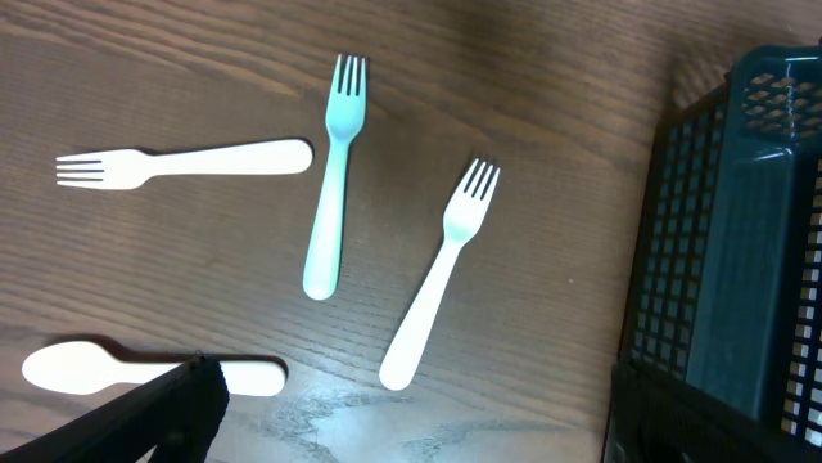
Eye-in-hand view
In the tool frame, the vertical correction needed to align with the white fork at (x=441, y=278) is 80 mm down.
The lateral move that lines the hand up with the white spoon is 210 mm to the left.
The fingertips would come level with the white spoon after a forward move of 130 mm.
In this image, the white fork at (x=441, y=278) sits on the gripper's right.
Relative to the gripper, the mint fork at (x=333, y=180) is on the left.
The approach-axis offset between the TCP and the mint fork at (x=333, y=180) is 194 mm.
